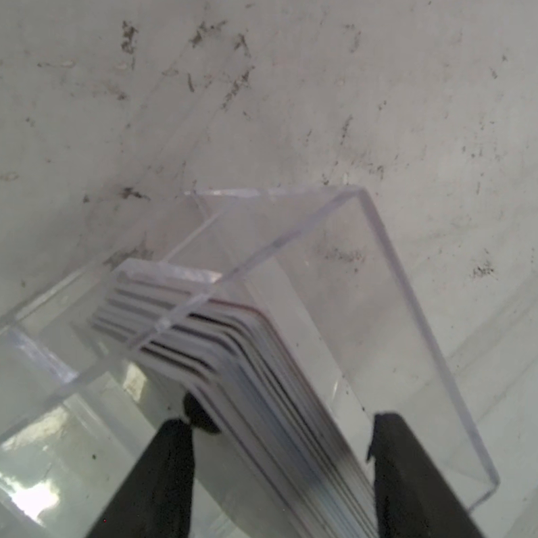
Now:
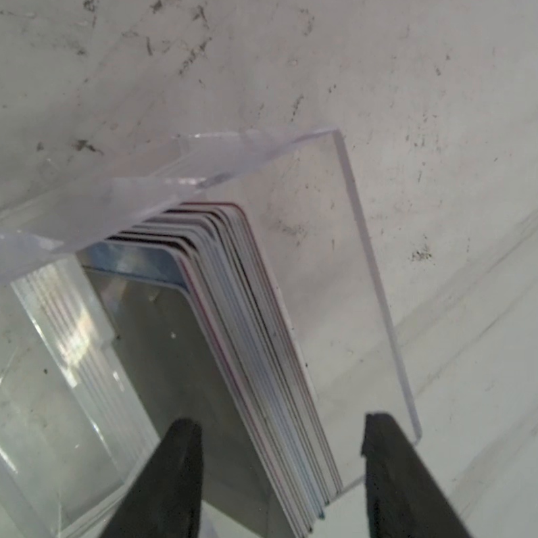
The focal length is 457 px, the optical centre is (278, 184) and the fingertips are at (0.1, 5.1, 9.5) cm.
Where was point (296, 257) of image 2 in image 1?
[354, 284]
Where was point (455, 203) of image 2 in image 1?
[517, 212]
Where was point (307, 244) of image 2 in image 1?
[365, 269]
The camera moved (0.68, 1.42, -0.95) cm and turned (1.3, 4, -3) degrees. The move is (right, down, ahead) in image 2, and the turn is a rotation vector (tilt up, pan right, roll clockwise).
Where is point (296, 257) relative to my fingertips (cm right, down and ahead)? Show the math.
Same point in image 1: (354, 284)
Lens distortion: small
Without the rotation = (354, 284) rotated by (-1.3, -4, 3) degrees = (316, 297)
Parallax in y = 297 - 257 = 40 px
Pixels from centre = 297 - 184 = 113 px
Depth = (focal length · move down - pixels from centre · move ahead) / parallax = (457 · 1.42 - 113 · (-0.95)) / 40 = (648.94 - (-107.35)) / 40 = 756.29 / 40 = 18.9 cm
Right of the camera ≈ 0.7 cm
Down from the camera ≈ 2.8 cm
From the fingertips = (right, down, depth) - fingertips = (0.7, 2.8, 18.9) - (0.1, 5.1, 9.5) = (0.6, -2.3, 9.4) cm
Is that point where the fingertips would close? no
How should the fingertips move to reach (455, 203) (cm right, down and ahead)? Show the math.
Same point in image 1: (517, 212)
Lens distortion: small
Without the rotation = (517, 212) rotated by (-1.3, -4, 3) degrees = (476, 233)
Parallax in y = 233 - 203 = 30 px
Pixels from centre = 233 - 184 = 49 px
Depth = (focal length · move down - pixels from centre · move ahead) / parallax = (457 · 1.42 - 49 · (-0.95)) / 30 = (648.94 - (-46.55)) / 30 = 695.49 / 30 = 23.2 cm
Right of the camera = (x - centre x) · depth / focal length = (455 - 278) · 23.2 / 457 = 9.0 cm
Down from the camera = (y - centre y) · depth / focal length = (203 - 184) · 23.2 / 457 = 1.0 cm
From the fingertips = (right, down, depth) - fingertips = (9.0, 1.0, 23.2) - (0.1, 5.1, 9.5) = (8.9, -4.1, 13.7) cm
Is that point where the fingertips would close? no
